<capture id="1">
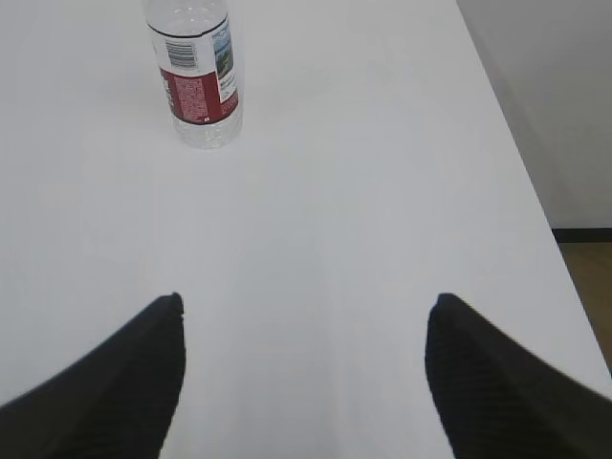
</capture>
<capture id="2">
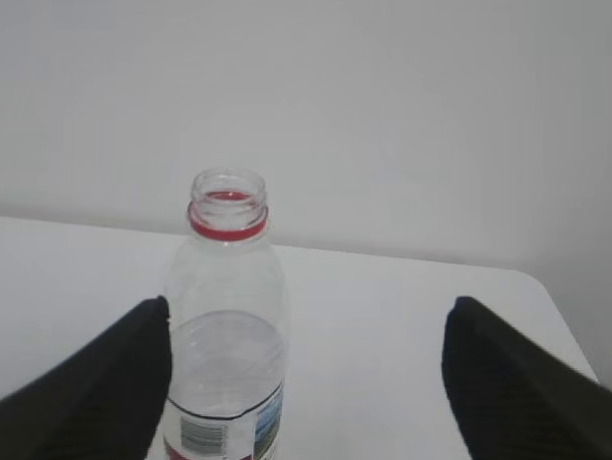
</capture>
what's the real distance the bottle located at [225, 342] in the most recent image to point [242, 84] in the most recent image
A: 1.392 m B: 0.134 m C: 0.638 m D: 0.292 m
D
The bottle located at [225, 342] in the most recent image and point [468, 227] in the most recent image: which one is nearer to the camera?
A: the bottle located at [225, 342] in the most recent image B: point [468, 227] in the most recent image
A
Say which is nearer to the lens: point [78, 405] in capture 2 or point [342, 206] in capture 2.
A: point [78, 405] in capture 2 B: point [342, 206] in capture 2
A
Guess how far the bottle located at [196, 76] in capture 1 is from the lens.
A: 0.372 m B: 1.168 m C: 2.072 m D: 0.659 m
A
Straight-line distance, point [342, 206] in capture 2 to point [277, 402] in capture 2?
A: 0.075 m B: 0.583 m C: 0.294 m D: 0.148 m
C
